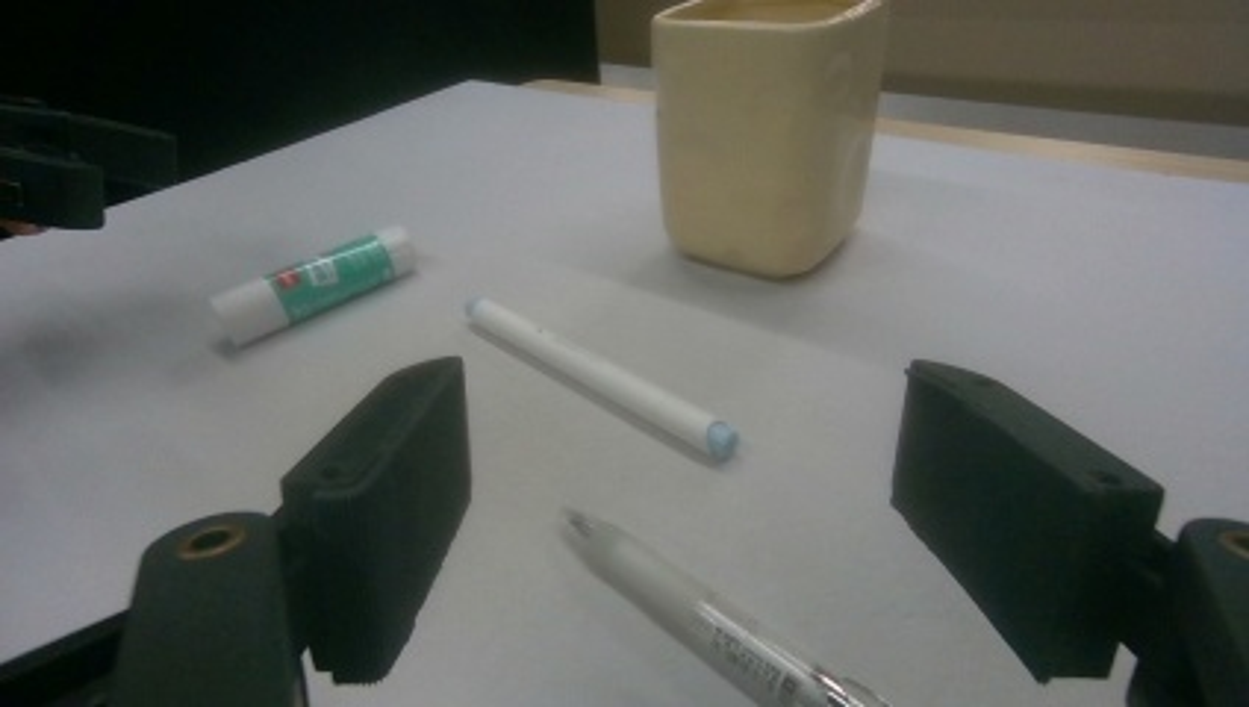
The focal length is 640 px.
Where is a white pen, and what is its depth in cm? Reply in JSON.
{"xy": [617, 558], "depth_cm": 18.8}
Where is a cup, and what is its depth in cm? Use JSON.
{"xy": [764, 66], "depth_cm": 25.0}
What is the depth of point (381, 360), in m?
0.281
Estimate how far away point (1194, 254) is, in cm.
29.1
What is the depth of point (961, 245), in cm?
31.6
